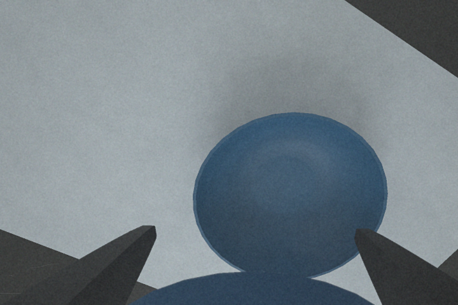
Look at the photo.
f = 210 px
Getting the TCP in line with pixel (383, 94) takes 128 millimetres to the right and 61 millimetres up.
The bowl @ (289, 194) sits 145 millimetres from the gripper's fingertips.
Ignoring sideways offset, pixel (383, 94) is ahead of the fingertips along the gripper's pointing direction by 132 millimetres.
